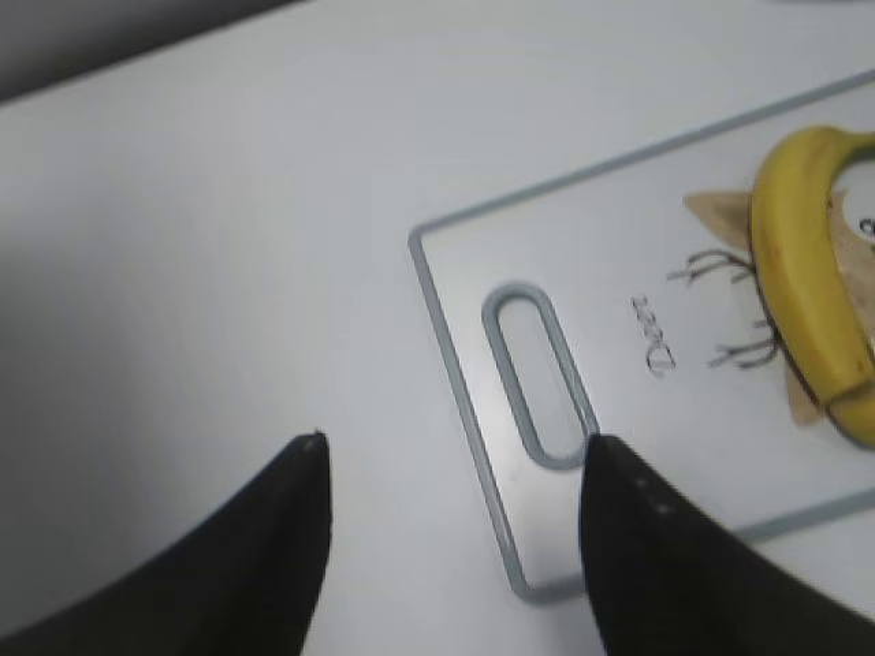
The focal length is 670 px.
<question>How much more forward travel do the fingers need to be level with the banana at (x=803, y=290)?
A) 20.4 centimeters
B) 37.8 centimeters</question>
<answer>A</answer>
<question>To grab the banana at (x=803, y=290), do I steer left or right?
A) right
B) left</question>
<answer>A</answer>
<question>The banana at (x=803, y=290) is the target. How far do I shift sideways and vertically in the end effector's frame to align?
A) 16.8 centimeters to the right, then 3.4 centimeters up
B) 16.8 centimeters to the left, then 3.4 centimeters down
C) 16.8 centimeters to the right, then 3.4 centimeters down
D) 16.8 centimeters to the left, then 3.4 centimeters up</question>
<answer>C</answer>
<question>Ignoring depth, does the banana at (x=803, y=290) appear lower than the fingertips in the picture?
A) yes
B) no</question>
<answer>B</answer>
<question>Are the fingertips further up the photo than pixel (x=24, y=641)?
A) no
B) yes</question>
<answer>B</answer>
